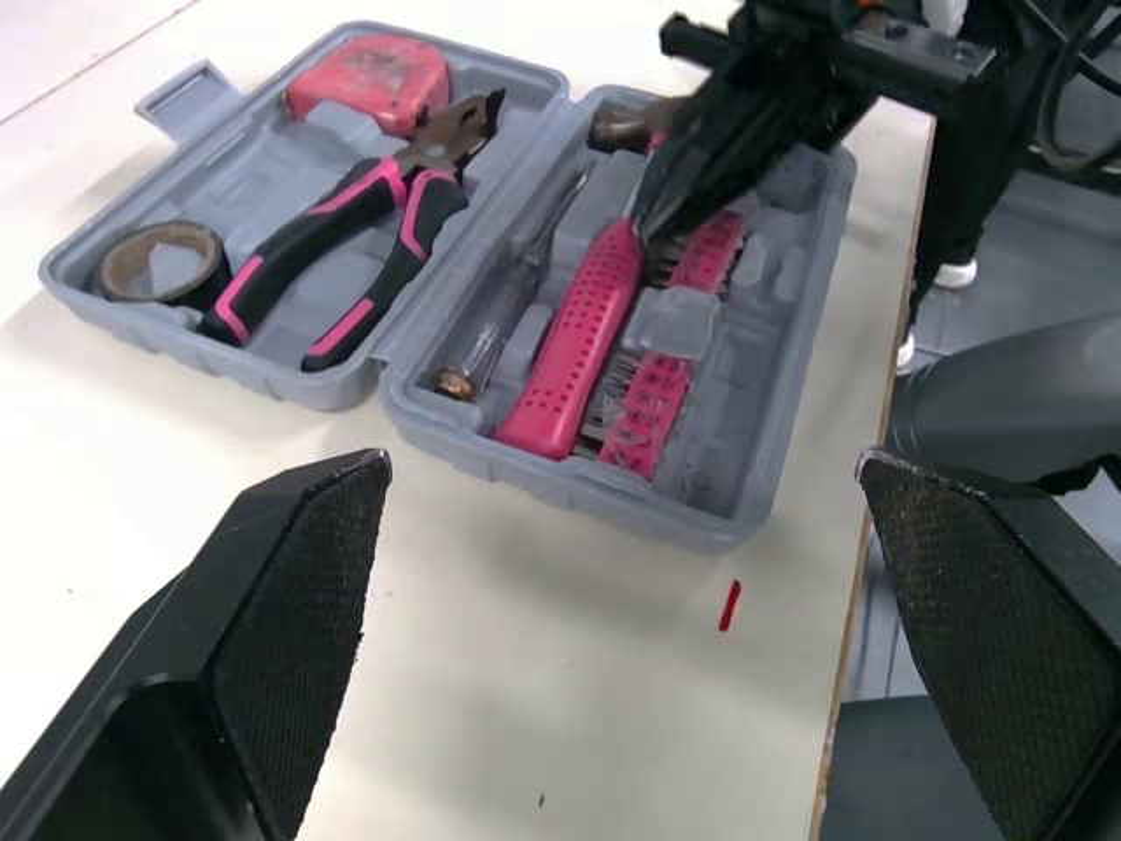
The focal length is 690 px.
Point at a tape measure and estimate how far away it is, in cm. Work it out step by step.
Pixel: (386, 74)
Opposite edges: (307, 69), (448, 95)
Size in the image = √((448 - 307)² + (95 - 69)²) = 143 px
Real size ≈ 6.2 cm
Depth = focal length · real size / size in the image = 690 · 6.2 / 143 = 29.9 cm
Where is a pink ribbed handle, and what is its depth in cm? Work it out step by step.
Pixel: (570, 342)
Opposite edges: (554, 324), (609, 351)
Size in the image = √((609 - 554)² + (351 - 324)²) = 61 px
Real size ≈ 2.1 cm
Depth = focal length · real size / size in the image = 690 · 2.1 / 61 = 23.8 cm
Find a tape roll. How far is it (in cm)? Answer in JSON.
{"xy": [160, 263], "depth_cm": 24.1}
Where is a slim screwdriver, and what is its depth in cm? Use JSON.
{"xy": [519, 300], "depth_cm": 24.1}
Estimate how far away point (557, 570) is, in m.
0.197
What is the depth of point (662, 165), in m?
0.220
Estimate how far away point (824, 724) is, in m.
0.182
